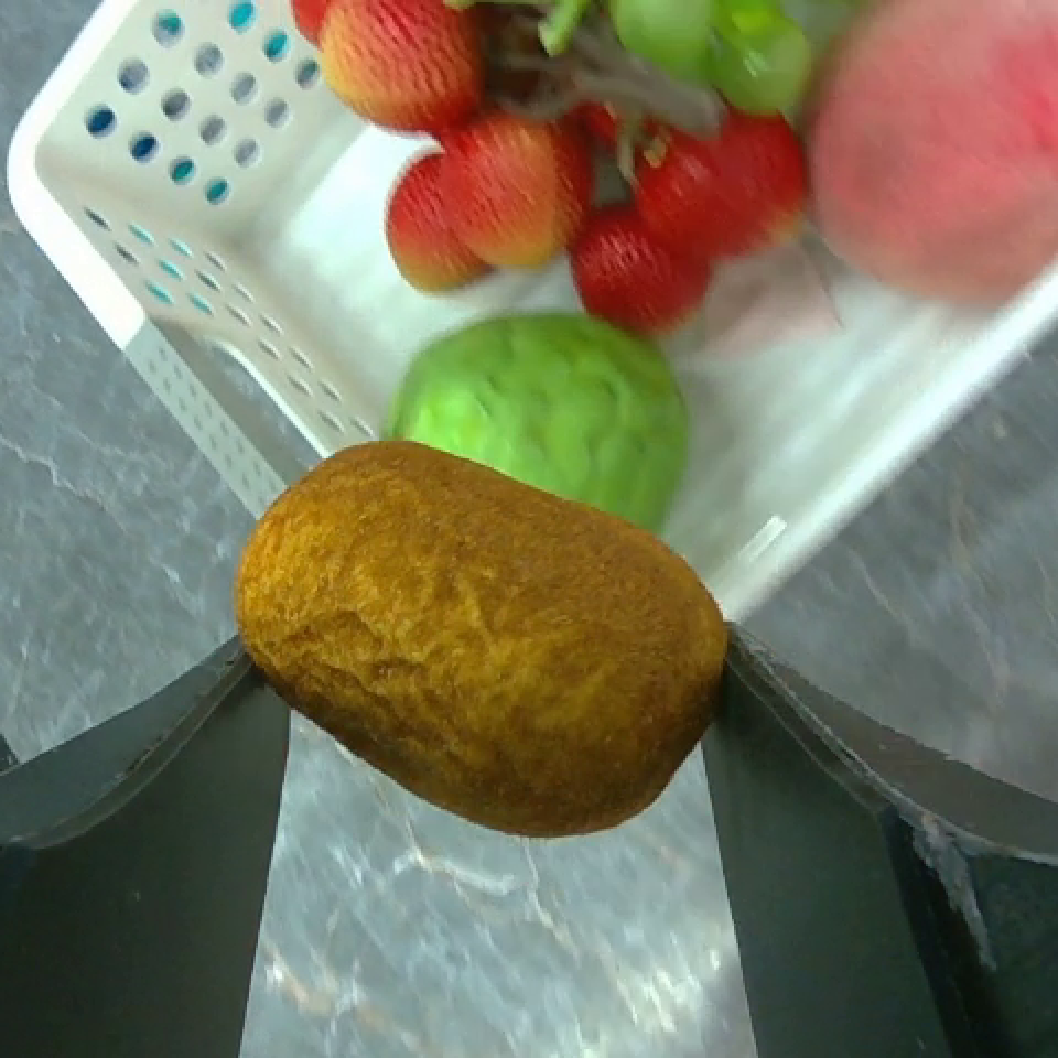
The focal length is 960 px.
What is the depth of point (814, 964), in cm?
9.4
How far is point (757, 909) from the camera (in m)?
0.114
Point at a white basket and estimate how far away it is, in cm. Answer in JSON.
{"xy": [210, 232], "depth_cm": 29.3}
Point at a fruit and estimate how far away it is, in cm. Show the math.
Pixel: (404, 56)
Edge pixels: (322, 66), (483, 66)
Size in pixels = 483 - 322 = 161 px
True size ~ 3.6 cm
Depth = focal length * true size / size in pixels = 960 * 3.6 / 161 = 21.5 cm
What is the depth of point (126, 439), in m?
0.330
